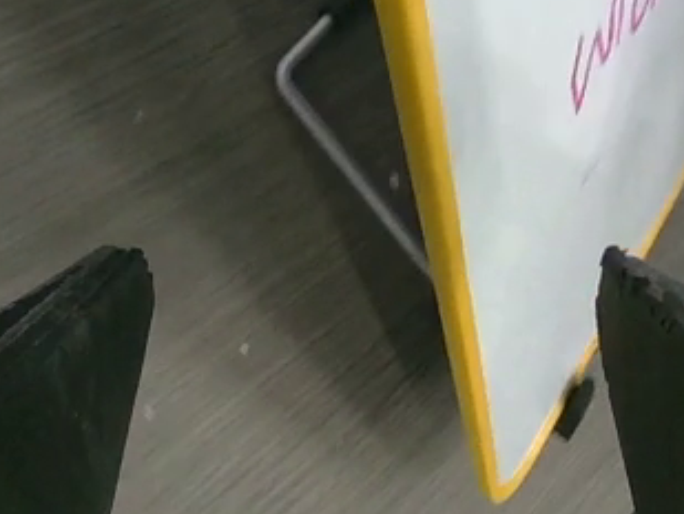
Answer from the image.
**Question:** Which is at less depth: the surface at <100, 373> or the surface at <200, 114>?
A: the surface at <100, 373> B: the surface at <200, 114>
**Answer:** A

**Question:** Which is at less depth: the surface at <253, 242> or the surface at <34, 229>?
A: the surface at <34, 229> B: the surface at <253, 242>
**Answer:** A

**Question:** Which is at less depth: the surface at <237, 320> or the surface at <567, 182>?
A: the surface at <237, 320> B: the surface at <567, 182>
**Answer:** B

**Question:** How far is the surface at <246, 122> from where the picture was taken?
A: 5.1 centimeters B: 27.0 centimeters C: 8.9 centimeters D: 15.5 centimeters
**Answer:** B

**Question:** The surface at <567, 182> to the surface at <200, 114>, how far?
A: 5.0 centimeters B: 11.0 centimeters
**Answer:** B

